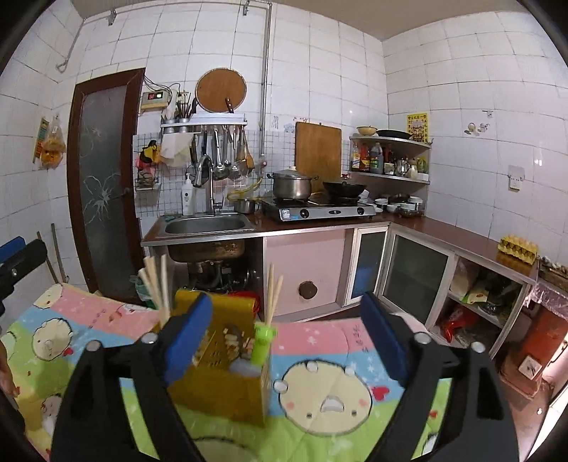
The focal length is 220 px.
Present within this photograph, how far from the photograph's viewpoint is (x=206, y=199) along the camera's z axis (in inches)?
57.76

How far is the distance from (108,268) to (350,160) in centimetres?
228.3

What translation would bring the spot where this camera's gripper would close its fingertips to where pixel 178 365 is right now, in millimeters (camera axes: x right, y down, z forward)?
(-46, 19, -58)

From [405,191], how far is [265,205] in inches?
54.09

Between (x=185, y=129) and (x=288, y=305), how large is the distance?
4.405 feet

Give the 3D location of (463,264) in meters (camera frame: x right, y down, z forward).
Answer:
(1.041, 0.183, 0.948)

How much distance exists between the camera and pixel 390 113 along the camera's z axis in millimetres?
1848

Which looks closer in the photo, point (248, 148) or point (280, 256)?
point (280, 256)

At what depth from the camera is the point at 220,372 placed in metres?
0.180

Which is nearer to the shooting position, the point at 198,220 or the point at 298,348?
the point at 298,348

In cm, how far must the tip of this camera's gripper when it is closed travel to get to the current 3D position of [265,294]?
113.0

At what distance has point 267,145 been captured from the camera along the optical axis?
5.015 ft

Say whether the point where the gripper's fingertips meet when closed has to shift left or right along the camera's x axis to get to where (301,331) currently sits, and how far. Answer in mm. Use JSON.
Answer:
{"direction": "right", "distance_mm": 31}

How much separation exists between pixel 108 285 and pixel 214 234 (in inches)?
49.69

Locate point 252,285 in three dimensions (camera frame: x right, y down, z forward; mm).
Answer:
(-212, 341, 1391)

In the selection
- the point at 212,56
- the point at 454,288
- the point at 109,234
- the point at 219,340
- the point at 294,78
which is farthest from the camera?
the point at 294,78

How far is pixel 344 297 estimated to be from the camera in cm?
147.4

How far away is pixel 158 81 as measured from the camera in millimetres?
1081

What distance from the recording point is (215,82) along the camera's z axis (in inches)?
48.56

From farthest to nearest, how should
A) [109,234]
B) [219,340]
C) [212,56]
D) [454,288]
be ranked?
1. [109,234]
2. [212,56]
3. [454,288]
4. [219,340]

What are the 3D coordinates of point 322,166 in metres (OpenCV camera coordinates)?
(0.310, -0.553, 1.726)

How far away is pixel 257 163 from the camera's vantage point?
1500 millimetres

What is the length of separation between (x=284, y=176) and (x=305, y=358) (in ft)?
3.595

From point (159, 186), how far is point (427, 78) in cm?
244.5

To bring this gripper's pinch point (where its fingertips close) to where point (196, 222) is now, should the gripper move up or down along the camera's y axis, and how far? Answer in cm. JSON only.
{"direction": "up", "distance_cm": 10.4}

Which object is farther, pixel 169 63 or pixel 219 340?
pixel 169 63

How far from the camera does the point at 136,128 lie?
1.139m
